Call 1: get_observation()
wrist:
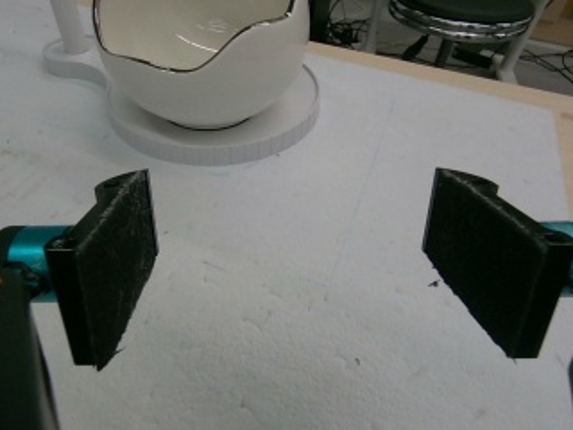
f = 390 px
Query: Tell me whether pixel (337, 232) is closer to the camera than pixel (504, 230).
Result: No.
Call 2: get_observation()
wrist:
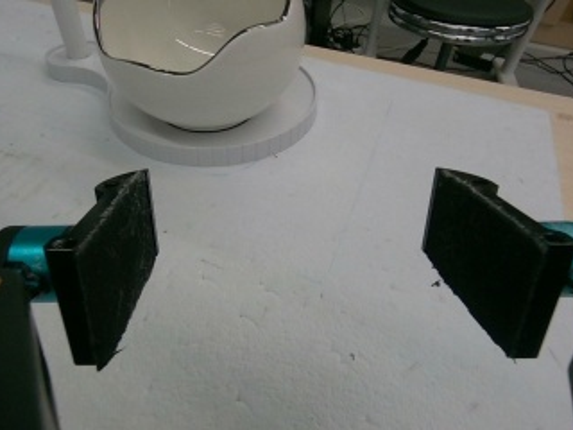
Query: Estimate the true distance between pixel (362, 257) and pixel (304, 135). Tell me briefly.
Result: Approximately 11.8 cm.
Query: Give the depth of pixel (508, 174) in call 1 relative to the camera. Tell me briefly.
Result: 27.4 cm, roughly.
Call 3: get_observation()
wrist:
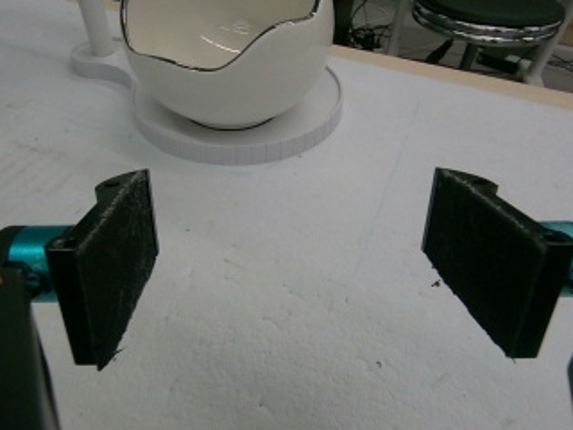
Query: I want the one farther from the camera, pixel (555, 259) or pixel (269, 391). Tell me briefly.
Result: I'd go with pixel (269, 391).
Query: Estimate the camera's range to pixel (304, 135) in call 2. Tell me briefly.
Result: 29.5 cm, roughly.
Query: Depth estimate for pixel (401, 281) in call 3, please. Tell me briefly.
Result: Around 20.2 cm.
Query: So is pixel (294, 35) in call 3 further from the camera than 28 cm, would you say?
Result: No.
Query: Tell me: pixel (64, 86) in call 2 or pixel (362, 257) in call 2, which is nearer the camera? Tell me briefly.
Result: pixel (362, 257) in call 2
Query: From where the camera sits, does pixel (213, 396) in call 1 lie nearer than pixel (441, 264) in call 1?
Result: No.
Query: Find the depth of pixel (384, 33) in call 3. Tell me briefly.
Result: The camera is 197.2 cm from pixel (384, 33) in call 3.
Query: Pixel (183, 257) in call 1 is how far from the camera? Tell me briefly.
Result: 20.4 cm.
